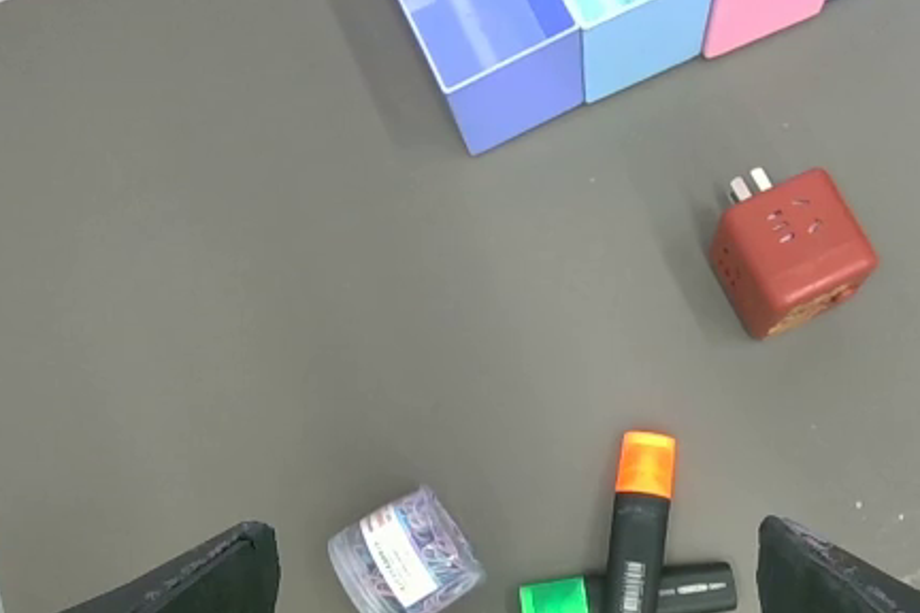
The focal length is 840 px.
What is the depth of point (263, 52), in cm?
49.9
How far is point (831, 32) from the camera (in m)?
0.467
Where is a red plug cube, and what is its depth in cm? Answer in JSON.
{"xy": [791, 254], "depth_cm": 38.5}
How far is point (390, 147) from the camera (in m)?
0.479
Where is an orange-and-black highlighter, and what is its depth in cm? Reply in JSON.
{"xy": [646, 477], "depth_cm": 41.2}
